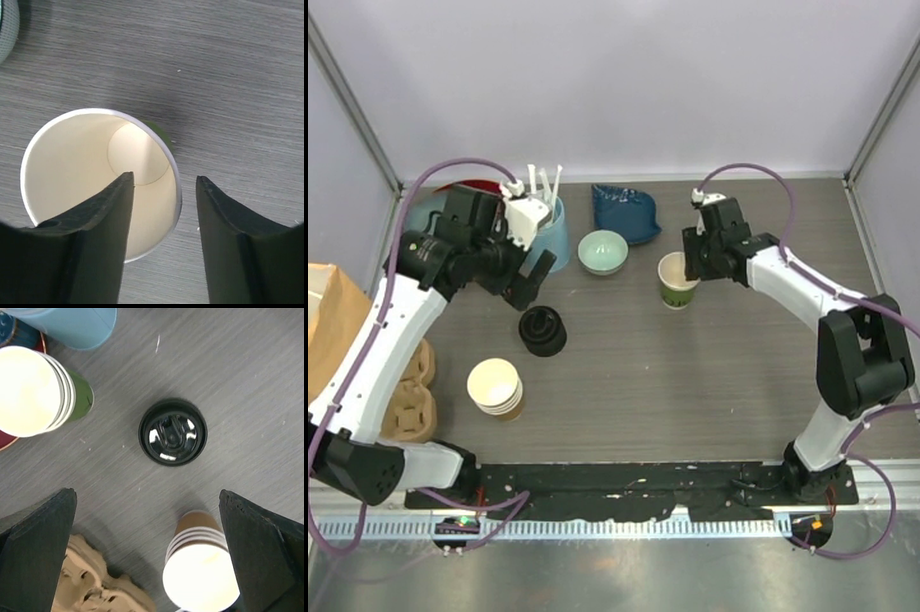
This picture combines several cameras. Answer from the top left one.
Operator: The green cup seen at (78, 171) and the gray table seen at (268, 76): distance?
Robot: 17.6 cm
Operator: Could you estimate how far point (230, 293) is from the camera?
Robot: 7.5 cm
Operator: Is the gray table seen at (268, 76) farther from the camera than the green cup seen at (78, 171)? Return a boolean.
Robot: true
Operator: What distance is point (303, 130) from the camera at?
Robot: 21.3 cm
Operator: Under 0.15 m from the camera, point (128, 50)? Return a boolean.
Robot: false
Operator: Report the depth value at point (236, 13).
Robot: 20.4 cm
